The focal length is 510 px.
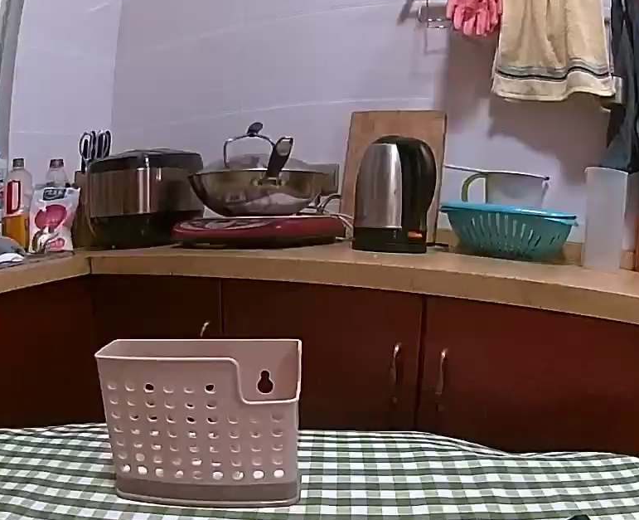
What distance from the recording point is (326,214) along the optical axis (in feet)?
3.945

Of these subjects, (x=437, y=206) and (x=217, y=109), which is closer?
(x=437, y=206)

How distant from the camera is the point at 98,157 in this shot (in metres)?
1.363

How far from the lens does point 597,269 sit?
94.4 cm

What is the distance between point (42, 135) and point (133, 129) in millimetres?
341

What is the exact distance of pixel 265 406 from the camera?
428mm

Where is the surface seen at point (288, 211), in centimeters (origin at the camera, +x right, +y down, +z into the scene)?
(-7.1, -11.0, 114.9)

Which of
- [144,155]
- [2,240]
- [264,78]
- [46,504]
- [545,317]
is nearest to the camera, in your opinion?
[46,504]

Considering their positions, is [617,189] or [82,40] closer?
[617,189]

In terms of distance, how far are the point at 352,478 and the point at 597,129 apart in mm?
1075

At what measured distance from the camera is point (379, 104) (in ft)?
4.474

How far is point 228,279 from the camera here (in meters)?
0.903

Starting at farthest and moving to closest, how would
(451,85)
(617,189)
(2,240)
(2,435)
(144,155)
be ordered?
(451,85)
(144,155)
(2,240)
(617,189)
(2,435)

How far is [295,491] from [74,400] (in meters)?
0.769

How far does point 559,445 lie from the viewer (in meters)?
0.679

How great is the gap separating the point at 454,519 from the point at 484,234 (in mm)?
700

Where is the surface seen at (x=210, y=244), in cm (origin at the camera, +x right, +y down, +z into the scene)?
(-22.8, -3.9, 106.6)

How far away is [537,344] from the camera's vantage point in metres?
0.687

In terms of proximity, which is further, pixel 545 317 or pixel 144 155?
pixel 144 155

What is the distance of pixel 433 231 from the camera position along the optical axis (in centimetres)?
115.3

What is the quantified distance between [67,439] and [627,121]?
1.254 metres

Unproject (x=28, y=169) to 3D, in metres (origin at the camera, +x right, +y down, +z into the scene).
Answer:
(-0.841, -0.312, 1.307)

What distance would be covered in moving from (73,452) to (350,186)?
1.005 m
